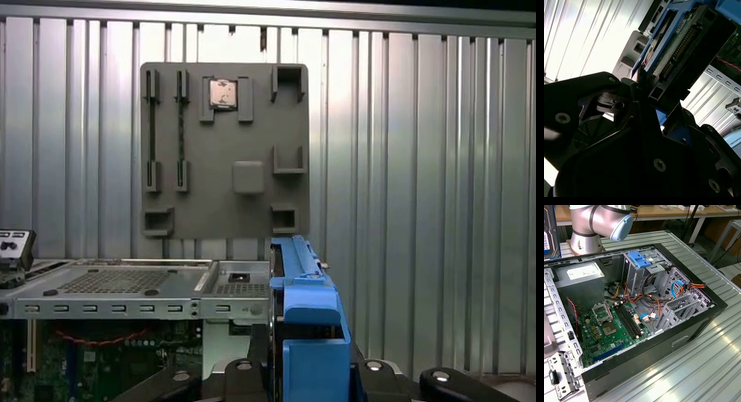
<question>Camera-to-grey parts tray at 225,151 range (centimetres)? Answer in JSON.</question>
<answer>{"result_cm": 45.5}</answer>
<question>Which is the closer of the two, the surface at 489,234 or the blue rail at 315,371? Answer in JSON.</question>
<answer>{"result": "blue rail at 315,371"}</answer>
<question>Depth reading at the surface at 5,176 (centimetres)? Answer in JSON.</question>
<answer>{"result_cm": 45.3}</answer>
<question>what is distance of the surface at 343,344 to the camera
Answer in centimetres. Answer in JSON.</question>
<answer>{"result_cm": 11.3}</answer>
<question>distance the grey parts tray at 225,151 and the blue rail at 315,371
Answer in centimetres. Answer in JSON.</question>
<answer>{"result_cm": 36.7}</answer>
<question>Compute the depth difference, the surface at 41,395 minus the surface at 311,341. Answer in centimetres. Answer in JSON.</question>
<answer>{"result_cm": 32.8}</answer>
